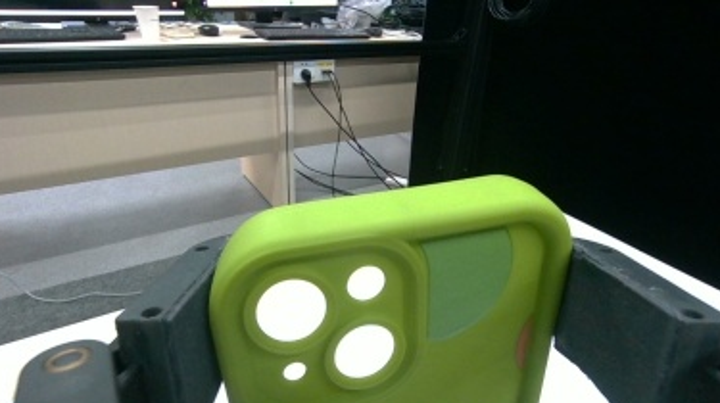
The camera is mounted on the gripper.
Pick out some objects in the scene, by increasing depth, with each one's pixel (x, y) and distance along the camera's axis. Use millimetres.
- black panel: [450, 83], 1387 mm
- black keyboard: [264, 33], 1505 mm
- white power outlet: [319, 70], 1567 mm

